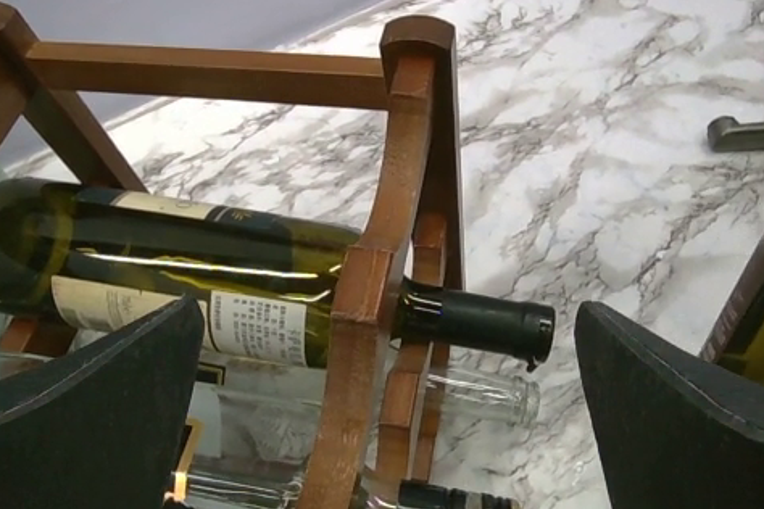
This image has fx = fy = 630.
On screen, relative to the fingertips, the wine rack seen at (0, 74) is higher.
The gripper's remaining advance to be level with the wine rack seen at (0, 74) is 16.6 centimetres.
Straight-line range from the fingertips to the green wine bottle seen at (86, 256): 21.6 centimetres.
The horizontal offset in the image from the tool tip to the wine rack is 18.8 centimetres left.
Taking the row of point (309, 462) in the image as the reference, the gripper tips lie above it.
